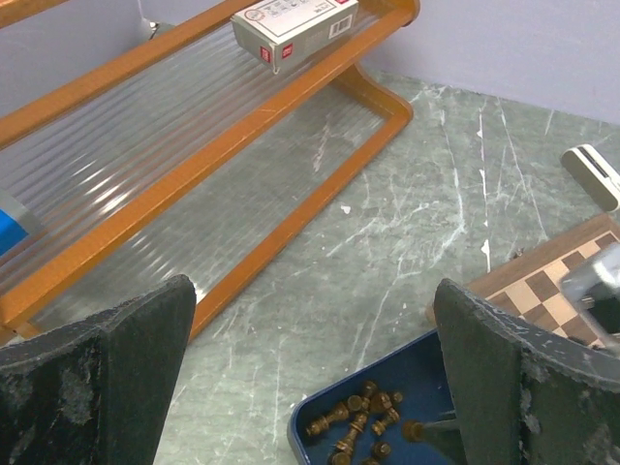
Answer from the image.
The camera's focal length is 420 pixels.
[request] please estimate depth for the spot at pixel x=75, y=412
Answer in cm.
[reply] The camera is 8.2 cm from the spot at pixel x=75, y=412.
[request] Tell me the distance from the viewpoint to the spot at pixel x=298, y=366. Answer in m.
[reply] 0.410 m, roughly.
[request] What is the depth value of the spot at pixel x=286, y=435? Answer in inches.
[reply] Estimated at 14.9 in.
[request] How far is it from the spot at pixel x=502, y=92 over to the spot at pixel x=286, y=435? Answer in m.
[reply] Close to 0.583 m.
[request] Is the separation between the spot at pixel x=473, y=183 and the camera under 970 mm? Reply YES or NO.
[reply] YES
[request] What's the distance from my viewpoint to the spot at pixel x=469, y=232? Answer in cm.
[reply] It's 51.0 cm away.
